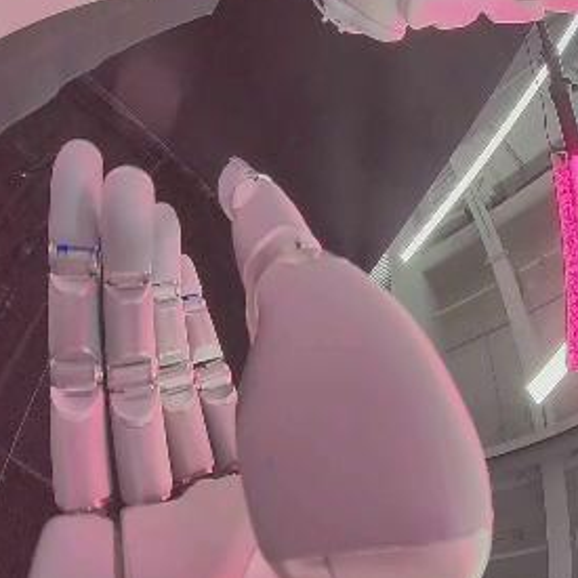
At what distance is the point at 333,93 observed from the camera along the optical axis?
1.01 m

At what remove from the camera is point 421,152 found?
1.23m

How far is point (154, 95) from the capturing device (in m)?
0.82

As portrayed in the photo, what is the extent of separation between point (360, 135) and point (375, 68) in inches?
9.28

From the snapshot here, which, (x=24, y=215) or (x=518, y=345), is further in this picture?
(x=518, y=345)

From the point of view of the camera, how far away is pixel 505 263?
6.771 ft

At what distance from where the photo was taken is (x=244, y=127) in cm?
98.7

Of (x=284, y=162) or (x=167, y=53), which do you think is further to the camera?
(x=284, y=162)

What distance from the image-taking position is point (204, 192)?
37.28 inches

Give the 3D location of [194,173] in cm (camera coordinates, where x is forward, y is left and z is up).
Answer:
(98.9, 34.6, 34.7)

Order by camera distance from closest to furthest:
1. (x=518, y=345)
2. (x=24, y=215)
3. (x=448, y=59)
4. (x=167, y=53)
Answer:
(x=24, y=215) < (x=167, y=53) < (x=448, y=59) < (x=518, y=345)

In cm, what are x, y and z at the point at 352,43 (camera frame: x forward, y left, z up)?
(93.0, -25.0, 75.1)

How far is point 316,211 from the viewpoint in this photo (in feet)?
4.08

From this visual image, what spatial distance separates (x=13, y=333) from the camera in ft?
1.60

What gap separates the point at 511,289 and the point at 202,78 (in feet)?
7.94

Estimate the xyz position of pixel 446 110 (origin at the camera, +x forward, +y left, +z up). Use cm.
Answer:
(114.2, -75.0, 67.6)

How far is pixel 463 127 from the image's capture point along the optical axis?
1185 millimetres

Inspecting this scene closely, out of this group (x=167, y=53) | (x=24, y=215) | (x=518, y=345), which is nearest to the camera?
(x=24, y=215)

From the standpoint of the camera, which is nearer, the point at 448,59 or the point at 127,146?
the point at 127,146

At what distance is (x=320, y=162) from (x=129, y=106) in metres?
0.76

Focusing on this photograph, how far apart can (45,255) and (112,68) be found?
0.54m

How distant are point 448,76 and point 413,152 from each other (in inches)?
13.52

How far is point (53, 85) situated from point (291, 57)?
881 mm
